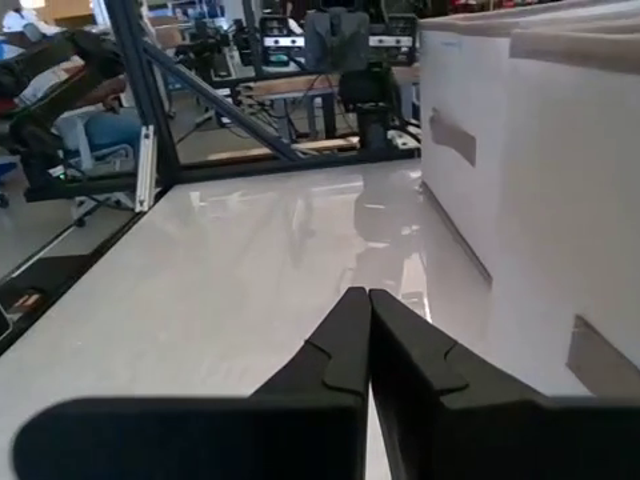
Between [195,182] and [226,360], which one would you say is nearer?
[226,360]

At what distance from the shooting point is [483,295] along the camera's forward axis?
1.205ft

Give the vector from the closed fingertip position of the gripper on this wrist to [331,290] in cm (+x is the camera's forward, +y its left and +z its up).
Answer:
(30.3, 0.2, -2.9)

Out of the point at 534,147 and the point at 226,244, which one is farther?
the point at 226,244

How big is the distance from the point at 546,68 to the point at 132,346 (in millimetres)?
367

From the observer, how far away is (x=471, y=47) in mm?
338

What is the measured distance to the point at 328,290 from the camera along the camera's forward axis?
41.2 cm

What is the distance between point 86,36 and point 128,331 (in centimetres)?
54.5

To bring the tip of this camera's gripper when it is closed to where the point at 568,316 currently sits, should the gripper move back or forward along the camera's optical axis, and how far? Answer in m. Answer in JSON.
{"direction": "forward", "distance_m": 0.065}

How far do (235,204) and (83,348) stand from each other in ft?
1.050

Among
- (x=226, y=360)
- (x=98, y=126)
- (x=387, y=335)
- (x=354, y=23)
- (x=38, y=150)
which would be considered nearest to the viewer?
(x=387, y=335)

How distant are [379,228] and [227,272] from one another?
0.602 ft

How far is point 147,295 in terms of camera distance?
1.486ft

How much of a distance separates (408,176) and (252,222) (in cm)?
24.8

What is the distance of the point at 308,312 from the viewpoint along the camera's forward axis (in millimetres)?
384

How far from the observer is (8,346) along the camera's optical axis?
0.404 meters

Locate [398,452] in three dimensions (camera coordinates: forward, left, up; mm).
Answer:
(81, -15, -40)

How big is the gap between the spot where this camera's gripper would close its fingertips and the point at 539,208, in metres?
0.120

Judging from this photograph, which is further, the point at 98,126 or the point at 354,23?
the point at 98,126

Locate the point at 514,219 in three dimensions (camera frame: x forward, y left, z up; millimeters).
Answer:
(211, -96, 10)

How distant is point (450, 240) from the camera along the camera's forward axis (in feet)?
1.510

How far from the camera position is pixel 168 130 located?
75.7cm

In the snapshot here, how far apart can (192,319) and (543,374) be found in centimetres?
30.4

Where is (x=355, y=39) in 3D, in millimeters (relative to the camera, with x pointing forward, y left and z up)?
(475, -39, 222)

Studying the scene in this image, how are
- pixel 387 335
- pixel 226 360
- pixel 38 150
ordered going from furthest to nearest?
pixel 38 150 → pixel 226 360 → pixel 387 335

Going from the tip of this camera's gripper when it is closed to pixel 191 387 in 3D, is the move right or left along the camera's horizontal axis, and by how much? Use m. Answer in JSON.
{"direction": "left", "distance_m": 0.108}

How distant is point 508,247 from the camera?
221 millimetres
